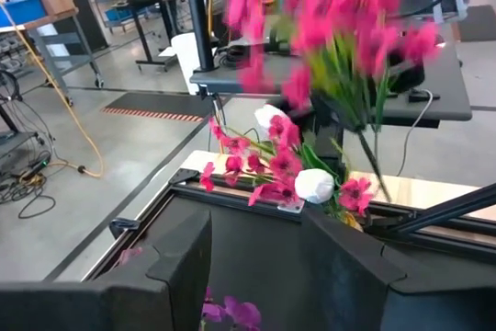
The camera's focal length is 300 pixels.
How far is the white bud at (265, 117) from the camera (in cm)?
36.0
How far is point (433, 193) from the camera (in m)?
0.604
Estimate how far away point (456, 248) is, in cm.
49.9
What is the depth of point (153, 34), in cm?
535.5
